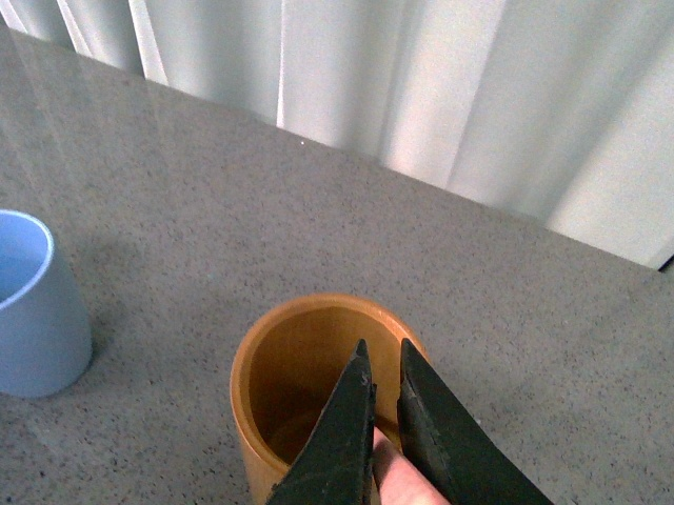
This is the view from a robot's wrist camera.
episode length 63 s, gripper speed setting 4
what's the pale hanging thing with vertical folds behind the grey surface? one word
Curtain
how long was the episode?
The episode was 63 s long.
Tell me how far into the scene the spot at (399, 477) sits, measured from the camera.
7.0 cm
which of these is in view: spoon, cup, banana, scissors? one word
Cup
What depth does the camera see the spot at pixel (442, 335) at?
33.5 cm
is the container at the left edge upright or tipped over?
It's standing upright.
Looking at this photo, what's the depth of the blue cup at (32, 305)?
20.7 cm
